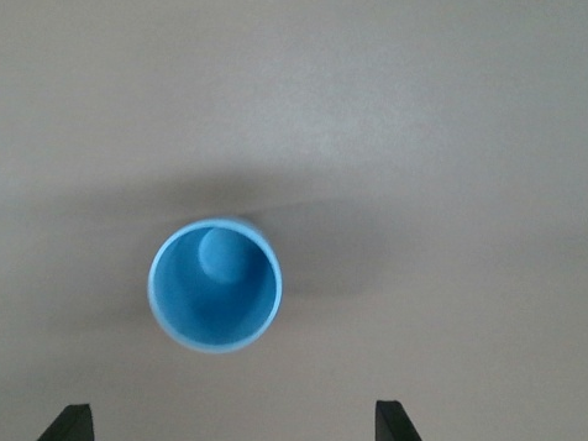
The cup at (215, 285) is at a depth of 15.0 inches.
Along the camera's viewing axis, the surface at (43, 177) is 14.7 inches out.
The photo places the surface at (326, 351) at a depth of 15.8 inches.
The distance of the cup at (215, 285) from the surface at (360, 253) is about 4.7 inches.
